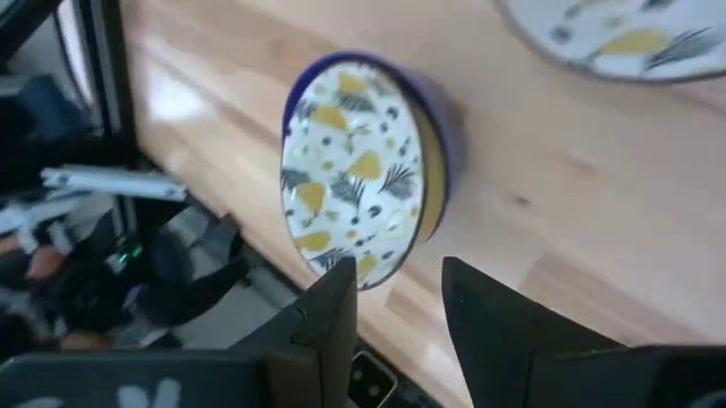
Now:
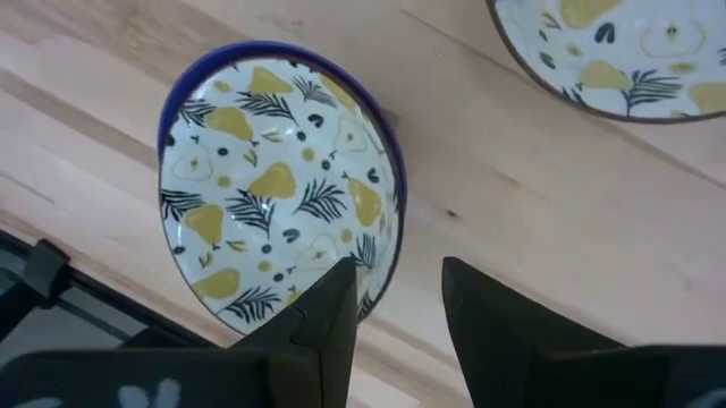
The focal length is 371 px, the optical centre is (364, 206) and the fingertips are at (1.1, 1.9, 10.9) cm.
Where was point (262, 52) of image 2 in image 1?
[342, 60]
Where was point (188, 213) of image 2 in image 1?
[299, 186]
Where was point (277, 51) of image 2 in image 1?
[351, 57]
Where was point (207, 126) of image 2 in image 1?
[313, 120]
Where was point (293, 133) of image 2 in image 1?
[378, 124]
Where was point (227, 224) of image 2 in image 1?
[327, 198]
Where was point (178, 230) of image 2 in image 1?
[291, 198]
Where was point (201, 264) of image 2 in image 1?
[303, 225]
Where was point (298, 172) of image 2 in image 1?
[383, 158]
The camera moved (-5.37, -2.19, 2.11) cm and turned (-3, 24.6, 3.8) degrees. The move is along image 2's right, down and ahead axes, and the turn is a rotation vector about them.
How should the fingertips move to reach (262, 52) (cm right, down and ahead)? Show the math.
Match in image 1: (342, 60)
Lens distortion: small
Corrected for the turn = (342, 60) rotated by (3, -24.6, -3.8) degrees = (151, 22)
Parallax in x = 151 − 262 = -111 px
Pixels from centre = 151 − 364 = -213 px
Depth = (focal length × move right − pixels from centre × move ahead) / parallax = (371 × (-5.37) − (-213) × 2.11) / (-111) = (-1992.27 − (-449.43)) / (-111) = -1542.84 / (-111) = 13.9 cm
Right of the camera = (x − centre x) × depth / focal length = (262 − 364) × 13.9 / 371 = -3.8 cm
Down from the camera = (y − centre y) × depth / focal length = (52 − 206) × 13.9 / 371 = -5.8 cm
From the fingertips = (right, down, depth) − fingertips = (-3.8, -5.8, 13.9) − (1.1, 1.9, 10.9) = (-4.9, -7.7, 3.0) cm
Between the fingers? no
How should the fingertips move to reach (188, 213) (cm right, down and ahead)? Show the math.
Match in image 1: (299, 186)
Lens distortion: small
Corrected for the turn = (299, 186) rotated by (3, -24.6, -3.8) degrees = (106, 172)
Parallax in x = 106 − 188 = -82 px
Pixels from centre = 106 − 364 = -258 px
Depth = (focal length × move right − pixels from centre × move ahead) / parallax = (371 × (-5.37) − (-258) × 2.11) / (-82) = (-1992.27 − (-544.38)) / (-82) = -1447.89 / (-82) = 17.7 cm
Right of the camera = (x − centre x) × depth / focal length = (188 − 364) × 17.7 / 371 = -8.4 cm
Down from the camera = (y − centre y) × depth / focal length = (213 − 206) × 17.7 / 371 = 0.3 cm
From the fingertips = (right, down, depth) − fingertips = (-8.4, 0.3, 17.7) − (1.1, 1.9, 10.9) = (-9.5, -1.6, 6.8) cm
Between the fingers? no
